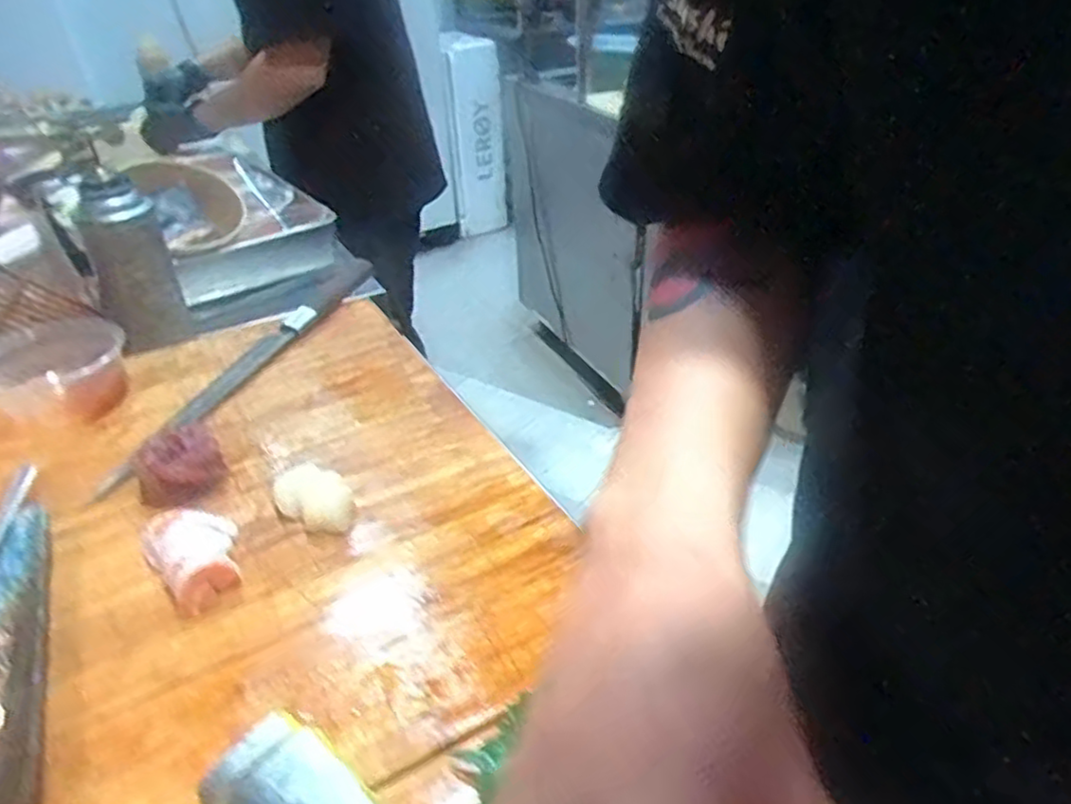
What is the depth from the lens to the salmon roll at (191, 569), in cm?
42.5
